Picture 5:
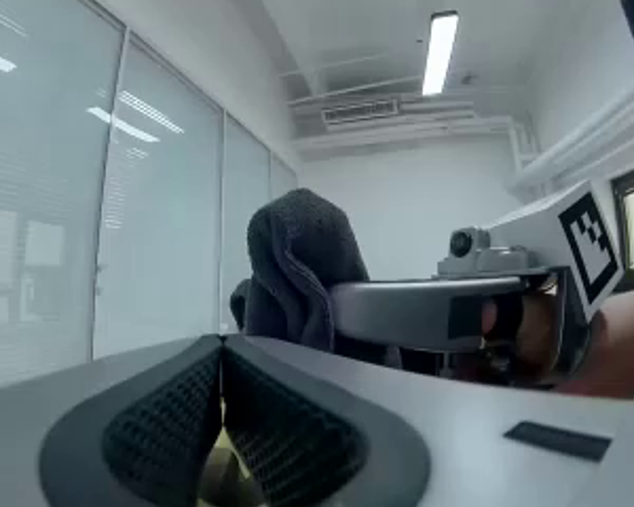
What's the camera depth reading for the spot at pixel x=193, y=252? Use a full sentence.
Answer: Along the camera's viewing axis, the spot at pixel x=193, y=252 is 1.81m out.
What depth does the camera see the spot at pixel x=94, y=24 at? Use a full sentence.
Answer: Relative to the camera, the spot at pixel x=94, y=24 sits at a depth of 0.92m.
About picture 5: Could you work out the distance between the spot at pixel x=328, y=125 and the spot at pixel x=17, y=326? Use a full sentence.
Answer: The real-world distance between the spot at pixel x=328, y=125 and the spot at pixel x=17, y=326 is approximately 3.60m.
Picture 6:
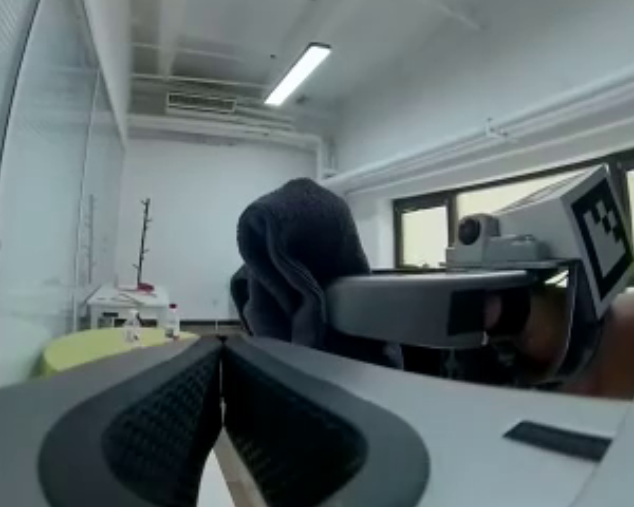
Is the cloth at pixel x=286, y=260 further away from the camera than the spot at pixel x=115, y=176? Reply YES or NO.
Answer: NO.
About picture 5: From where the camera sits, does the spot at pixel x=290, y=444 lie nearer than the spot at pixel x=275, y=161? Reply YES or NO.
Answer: YES.
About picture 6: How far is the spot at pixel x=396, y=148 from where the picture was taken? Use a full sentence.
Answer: The distance from the camera to the spot at pixel x=396, y=148 is 3.50m.
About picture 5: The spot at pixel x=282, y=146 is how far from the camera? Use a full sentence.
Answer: From where the picture was taken, the spot at pixel x=282, y=146 is about 3.47m away.
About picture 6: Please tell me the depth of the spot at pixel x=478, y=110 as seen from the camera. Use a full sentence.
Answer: The range from the camera to the spot at pixel x=478, y=110 is 2.62m.
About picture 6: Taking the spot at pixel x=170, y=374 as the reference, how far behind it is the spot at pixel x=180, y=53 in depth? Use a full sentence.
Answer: The distance from the camera to the spot at pixel x=180, y=53 exceeds that to the spot at pixel x=170, y=374 by 2.77m.
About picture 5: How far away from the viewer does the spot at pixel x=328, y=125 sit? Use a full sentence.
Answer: Seen from the camera, the spot at pixel x=328, y=125 lies at a depth of 3.67m.
